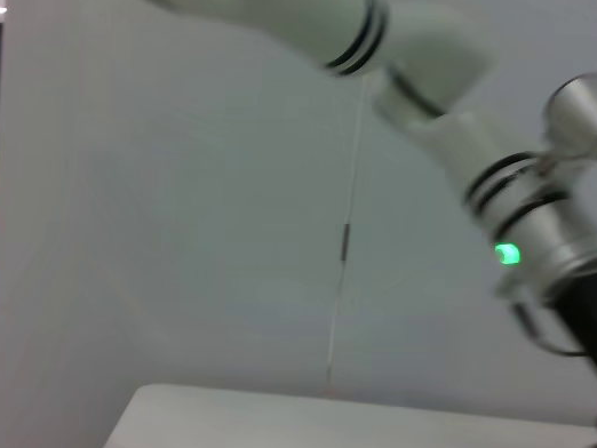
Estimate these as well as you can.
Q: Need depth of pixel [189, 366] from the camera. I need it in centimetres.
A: Maybe 77.4 centimetres.
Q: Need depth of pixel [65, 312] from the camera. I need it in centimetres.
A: Maybe 75.7 centimetres.
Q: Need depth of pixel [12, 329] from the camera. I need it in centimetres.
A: Maybe 75.6 centimetres.
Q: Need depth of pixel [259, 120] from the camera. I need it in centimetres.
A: Maybe 73.7 centimetres.
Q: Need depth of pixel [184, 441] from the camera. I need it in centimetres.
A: Maybe 63.9 centimetres.
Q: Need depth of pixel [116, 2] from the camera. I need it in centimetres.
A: Maybe 71.3 centimetres.
